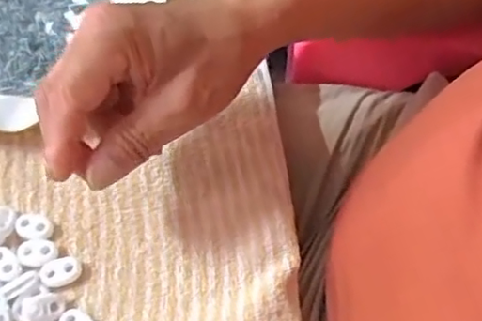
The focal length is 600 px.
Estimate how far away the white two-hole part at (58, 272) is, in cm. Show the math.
Edges: (40, 278), (82, 266)
True size ≈ 2.5 cm
Size in the image = √((82 - 40)² + (278 - 266)²) = 44 px
Distance = focal length · true size / size in the image = 600 · 2.5 / 44 = 34.1 cm
